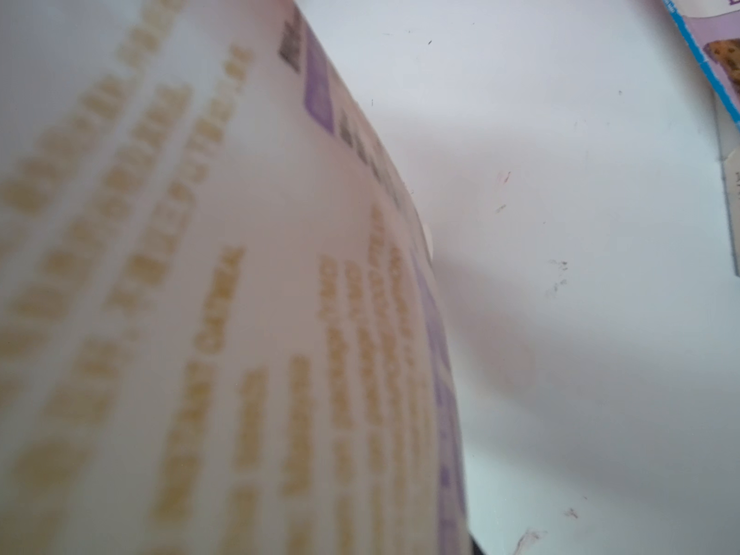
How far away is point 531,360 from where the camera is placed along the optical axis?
0.21 meters

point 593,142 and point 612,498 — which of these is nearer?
point 612,498

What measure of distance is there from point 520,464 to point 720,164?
26.0 centimetres

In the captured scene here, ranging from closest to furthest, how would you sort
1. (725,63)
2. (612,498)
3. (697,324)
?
(612,498)
(697,324)
(725,63)

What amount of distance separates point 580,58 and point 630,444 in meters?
0.30

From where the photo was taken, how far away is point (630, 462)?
0.19m

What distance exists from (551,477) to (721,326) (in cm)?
14.7

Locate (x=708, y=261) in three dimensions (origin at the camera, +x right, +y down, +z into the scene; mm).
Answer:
(236, -11, 218)

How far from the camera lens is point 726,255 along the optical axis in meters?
0.22

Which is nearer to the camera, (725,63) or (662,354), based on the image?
(662,354)

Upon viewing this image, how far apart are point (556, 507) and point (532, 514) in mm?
14

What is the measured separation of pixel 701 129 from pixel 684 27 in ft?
0.25

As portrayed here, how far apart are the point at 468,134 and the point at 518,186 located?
0.06 meters

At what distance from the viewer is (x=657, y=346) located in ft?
0.68

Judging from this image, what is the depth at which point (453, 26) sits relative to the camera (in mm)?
309

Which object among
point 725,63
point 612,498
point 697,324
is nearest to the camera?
point 612,498

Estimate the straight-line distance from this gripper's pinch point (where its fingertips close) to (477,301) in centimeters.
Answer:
15.6

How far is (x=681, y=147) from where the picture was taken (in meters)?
0.24

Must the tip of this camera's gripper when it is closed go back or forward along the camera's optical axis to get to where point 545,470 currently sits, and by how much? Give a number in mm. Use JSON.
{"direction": "forward", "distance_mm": 97}

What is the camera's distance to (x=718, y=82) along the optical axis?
0.747ft

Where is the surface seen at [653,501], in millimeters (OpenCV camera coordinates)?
(164, 120, 183)

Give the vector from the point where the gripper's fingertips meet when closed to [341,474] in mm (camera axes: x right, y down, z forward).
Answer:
(-4, -21, -48)

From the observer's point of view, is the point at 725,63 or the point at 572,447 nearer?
the point at 572,447

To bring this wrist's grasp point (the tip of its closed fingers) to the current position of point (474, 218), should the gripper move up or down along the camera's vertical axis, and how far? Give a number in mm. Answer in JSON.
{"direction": "up", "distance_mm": 93}

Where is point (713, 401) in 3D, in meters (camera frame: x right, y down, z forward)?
(0.211, 0.071, 0.194)

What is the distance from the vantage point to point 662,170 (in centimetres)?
24.1

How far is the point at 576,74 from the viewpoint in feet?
0.91
